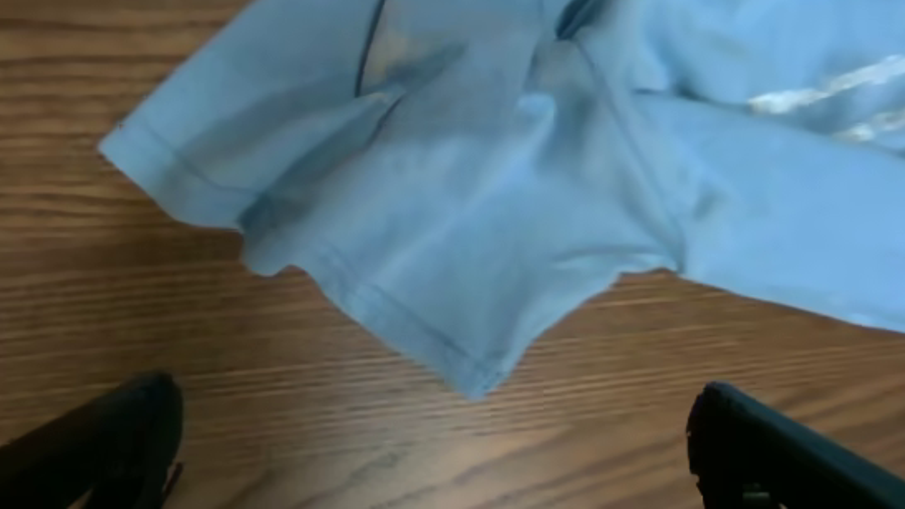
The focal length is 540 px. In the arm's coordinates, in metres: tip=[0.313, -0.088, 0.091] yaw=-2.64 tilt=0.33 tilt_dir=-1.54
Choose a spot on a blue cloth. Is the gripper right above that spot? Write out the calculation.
Blue cloth: at (531, 103)
Spot straight below the gripper: (394, 266)
Gap right in the picture ~ 0.046 m
Gap up in the picture ~ 0.057 m
Picture right, in the arm's axes = (cos(yaw), sin(yaw)) = (cos(-2.64), sin(-2.64)) = (-0.877, -0.481)
Picture up, in the arm's axes = (-sin(yaw), cos(yaw)) = (0.481, -0.877)
Move = gap right * picture right + gap up * picture up = 0.046 * (-0.877, -0.481) + 0.057 * (0.481, -0.877) = (-0.013, -0.072) m
Goal = tip + move = (0.313, -0.088) + (-0.013, -0.072) = (0.300, -0.160) m
Length of the move = sqrt((-0.013)**2 + (-0.072)**2) = 0.073 m
Lined up (within 0.02 m)? 0.073 >= 0.02, so no
